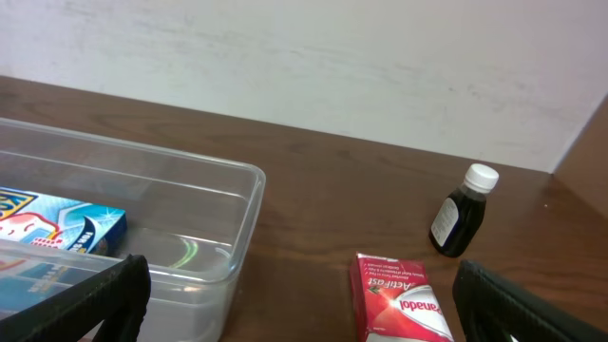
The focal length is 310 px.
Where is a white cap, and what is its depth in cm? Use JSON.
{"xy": [482, 175], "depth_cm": 32.6}
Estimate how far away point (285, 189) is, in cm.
42.9
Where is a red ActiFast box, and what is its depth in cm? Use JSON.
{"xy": [397, 312], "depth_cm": 24.7}
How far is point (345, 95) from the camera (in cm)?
57.7
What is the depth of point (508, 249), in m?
0.402
